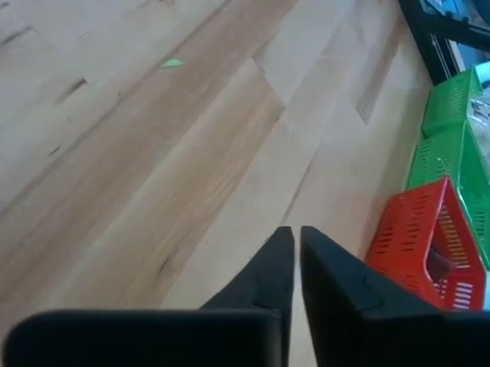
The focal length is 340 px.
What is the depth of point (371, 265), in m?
0.294
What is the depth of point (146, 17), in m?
0.174
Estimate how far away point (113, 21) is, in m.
0.161
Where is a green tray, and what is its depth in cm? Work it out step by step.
Pixel: (451, 94)
Opposite edges: (424, 116), (481, 88)
Apparent size = sqrt((481 - 424)**2 + (116 - 88)**2) = 64 px
Real size ~ 8.8 cm
Depth = focal length * real size / apparent size = 340 * 8.8 / 64 = 46.8 cm
